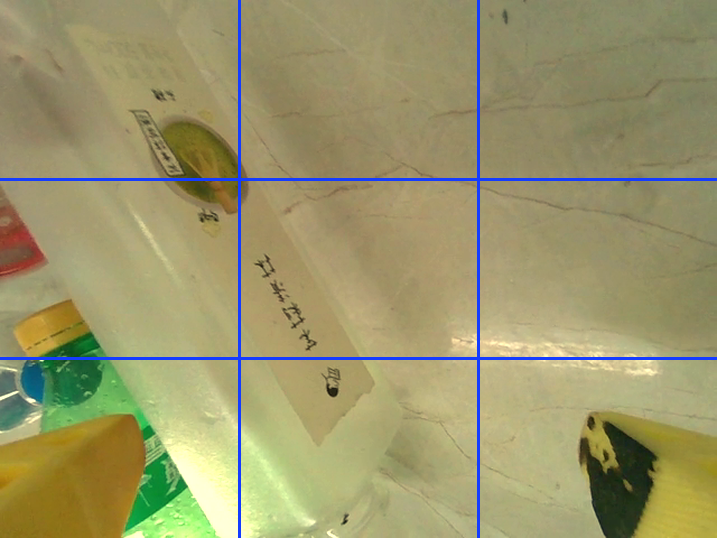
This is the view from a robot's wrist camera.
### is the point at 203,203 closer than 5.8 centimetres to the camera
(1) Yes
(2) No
2

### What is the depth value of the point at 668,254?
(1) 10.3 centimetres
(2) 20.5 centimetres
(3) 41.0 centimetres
1

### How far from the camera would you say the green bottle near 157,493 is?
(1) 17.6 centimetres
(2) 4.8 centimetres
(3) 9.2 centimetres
1

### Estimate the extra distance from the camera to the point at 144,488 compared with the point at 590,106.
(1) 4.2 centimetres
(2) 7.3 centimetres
2

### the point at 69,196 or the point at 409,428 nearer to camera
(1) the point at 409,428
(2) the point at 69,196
2

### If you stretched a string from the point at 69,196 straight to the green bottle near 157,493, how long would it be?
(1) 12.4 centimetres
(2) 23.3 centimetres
1

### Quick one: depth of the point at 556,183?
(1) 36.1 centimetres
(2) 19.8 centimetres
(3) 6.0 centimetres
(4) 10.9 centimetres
4

